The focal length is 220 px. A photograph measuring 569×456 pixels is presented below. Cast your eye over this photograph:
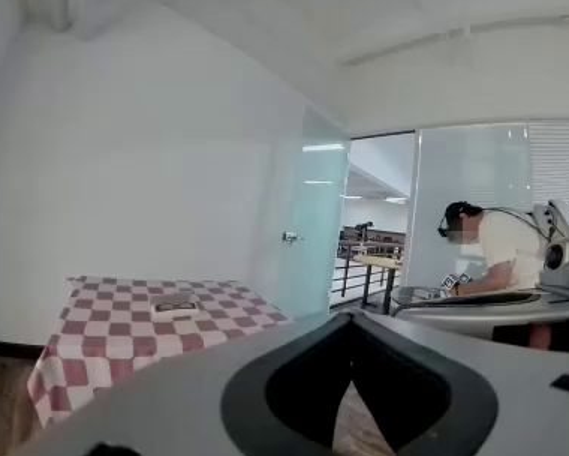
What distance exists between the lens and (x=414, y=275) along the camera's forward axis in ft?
6.519

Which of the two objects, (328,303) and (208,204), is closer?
(208,204)

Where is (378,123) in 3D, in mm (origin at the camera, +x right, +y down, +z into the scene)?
(1073, -1250, 2346)

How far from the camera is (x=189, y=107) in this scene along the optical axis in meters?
1.607

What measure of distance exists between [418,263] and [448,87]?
193.1 centimetres

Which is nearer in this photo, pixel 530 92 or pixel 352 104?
pixel 530 92

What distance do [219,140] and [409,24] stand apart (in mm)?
2414

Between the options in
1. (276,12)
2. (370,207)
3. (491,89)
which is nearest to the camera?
(491,89)

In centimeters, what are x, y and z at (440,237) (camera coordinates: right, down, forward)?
(146.7, 12.6, 181.3)

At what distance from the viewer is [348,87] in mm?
2706

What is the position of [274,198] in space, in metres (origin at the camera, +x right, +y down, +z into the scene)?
(-0.097, -0.276, 2.177)

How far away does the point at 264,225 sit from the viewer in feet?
7.035

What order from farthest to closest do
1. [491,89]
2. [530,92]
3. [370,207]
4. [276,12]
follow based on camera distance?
[370,207]
[276,12]
[491,89]
[530,92]

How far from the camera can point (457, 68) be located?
1585mm

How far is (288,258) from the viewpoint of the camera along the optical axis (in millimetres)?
2300

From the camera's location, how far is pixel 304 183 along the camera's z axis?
2.354 metres

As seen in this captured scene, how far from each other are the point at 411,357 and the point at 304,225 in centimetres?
234.5

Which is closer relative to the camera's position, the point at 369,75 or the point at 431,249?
the point at 431,249

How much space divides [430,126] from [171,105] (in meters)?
2.415

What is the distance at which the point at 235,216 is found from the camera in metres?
1.989

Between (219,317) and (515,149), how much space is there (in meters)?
2.536

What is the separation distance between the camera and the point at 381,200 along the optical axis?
3.607 m

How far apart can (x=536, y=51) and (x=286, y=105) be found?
2.709 meters
